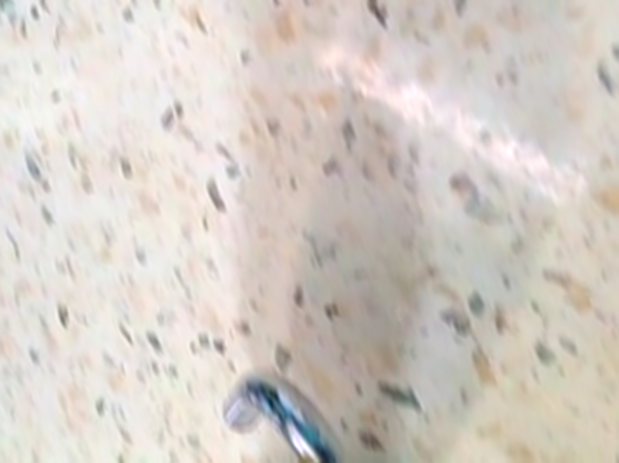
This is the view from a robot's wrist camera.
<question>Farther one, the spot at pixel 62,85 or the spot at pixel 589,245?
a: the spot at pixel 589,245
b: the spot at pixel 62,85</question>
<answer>b</answer>
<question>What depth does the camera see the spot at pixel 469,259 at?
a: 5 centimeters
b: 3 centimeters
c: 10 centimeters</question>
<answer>c</answer>
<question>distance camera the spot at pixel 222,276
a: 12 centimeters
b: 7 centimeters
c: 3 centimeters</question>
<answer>a</answer>
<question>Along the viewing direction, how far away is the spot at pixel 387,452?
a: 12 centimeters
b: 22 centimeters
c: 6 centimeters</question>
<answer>a</answer>
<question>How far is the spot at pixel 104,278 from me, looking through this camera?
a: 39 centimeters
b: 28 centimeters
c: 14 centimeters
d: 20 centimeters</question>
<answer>c</answer>
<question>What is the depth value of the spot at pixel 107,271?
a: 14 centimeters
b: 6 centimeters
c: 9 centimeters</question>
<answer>a</answer>
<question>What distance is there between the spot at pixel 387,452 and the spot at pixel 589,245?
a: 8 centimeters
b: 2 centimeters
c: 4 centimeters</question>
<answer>c</answer>
